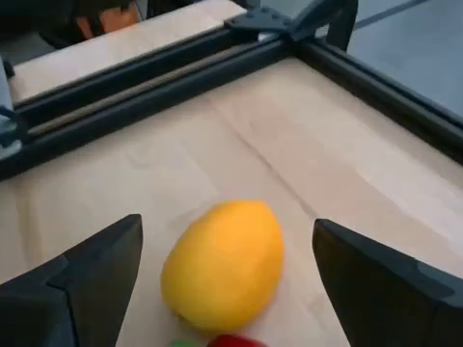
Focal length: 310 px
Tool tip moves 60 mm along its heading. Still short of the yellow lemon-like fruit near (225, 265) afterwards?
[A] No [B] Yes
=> [A] No
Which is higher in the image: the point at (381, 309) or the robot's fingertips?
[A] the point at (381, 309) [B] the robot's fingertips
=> [B] the robot's fingertips
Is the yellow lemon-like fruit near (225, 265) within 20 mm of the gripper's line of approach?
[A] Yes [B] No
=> [B] No
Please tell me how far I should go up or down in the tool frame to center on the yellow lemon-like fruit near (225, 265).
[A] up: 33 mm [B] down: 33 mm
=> [B] down: 33 mm
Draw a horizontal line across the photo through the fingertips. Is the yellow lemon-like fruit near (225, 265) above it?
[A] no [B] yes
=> [A] no
